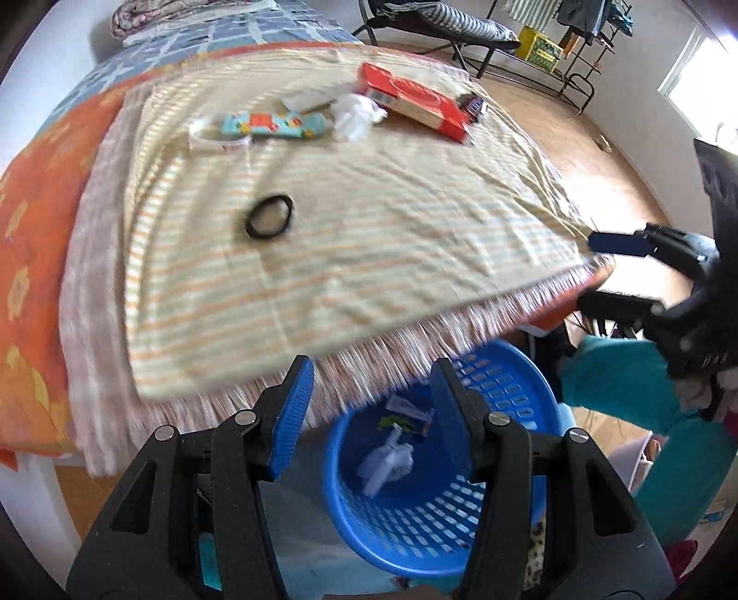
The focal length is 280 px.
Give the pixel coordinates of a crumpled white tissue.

x=388, y=464

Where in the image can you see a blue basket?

x=443, y=522

